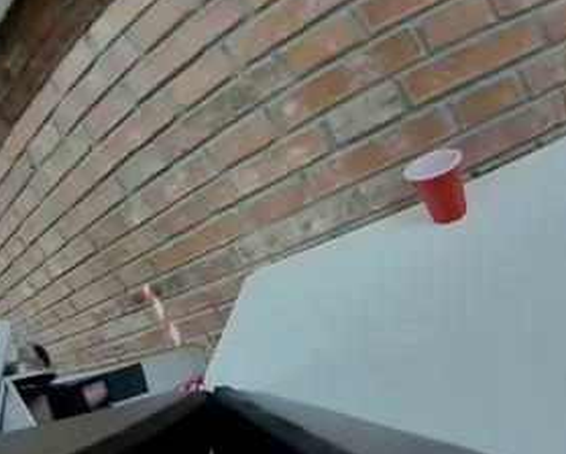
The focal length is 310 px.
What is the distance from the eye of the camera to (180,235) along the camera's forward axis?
611mm

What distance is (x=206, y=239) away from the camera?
60.8 cm

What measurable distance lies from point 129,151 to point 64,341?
31.74 inches

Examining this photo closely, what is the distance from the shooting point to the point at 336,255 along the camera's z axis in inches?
20.48

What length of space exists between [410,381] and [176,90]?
0.529 metres

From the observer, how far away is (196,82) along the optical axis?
479 millimetres

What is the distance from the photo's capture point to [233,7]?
1.393 ft

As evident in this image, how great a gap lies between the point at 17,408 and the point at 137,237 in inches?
22.00

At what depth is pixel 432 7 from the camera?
400mm

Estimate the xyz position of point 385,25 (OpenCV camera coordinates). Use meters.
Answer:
(0.163, -0.296, 0.419)

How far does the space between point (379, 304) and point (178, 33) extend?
50.8 cm

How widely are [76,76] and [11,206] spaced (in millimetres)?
454

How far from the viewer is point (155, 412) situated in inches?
3.03

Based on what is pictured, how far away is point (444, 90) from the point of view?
44.9cm

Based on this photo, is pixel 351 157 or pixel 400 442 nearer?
pixel 400 442

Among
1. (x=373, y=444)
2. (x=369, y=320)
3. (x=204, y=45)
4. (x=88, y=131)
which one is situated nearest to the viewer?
(x=373, y=444)

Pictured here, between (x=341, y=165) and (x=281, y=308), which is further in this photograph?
(x=341, y=165)

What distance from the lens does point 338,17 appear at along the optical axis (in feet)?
1.381

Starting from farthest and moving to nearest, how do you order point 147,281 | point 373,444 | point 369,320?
point 147,281, point 369,320, point 373,444

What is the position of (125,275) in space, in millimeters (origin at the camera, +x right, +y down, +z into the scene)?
(-385, 122, 685)

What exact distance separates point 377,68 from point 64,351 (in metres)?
1.271

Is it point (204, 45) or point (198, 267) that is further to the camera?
point (198, 267)

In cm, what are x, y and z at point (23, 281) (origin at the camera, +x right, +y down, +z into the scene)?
(-84.0, 18.1, 77.4)
